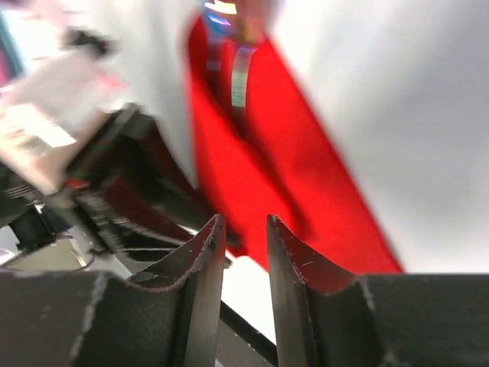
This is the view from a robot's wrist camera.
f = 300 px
Relative to the gripper, the napkin located at (x=306, y=191) is on the right.
The blurred shiny handle located at (x=241, y=80) is located 8.1 centimetres from the end effector's fingertips.
Counting only the direction the gripper points, the napkin located at (x=306, y=191) is ahead of the jaw tips by 2.9 centimetres.
